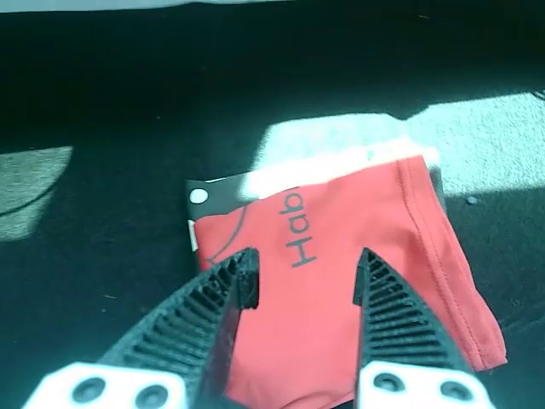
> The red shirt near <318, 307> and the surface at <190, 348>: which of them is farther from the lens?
red shirt near <318, 307>
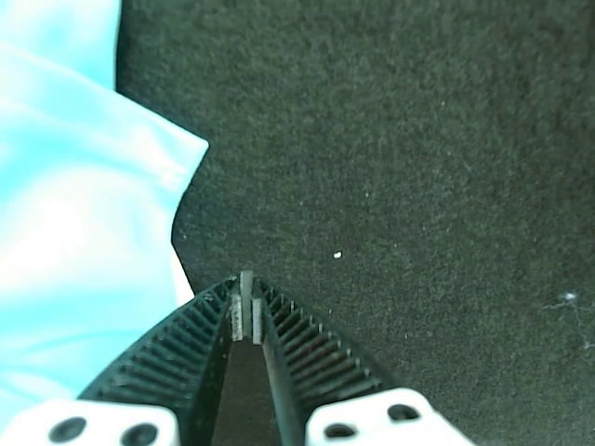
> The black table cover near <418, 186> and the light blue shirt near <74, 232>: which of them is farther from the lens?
black table cover
